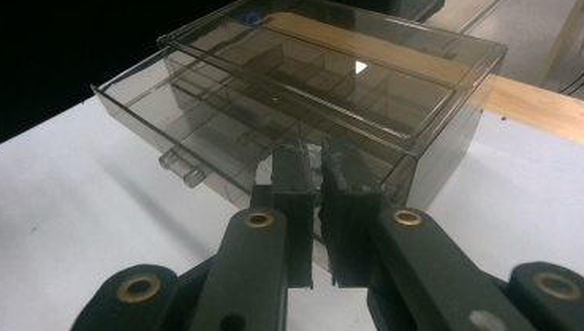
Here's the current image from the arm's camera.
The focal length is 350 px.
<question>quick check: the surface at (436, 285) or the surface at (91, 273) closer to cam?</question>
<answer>the surface at (436, 285)</answer>
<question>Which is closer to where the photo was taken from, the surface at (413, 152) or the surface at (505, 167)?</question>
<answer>the surface at (413, 152)</answer>
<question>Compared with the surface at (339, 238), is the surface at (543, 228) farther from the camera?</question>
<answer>yes</answer>
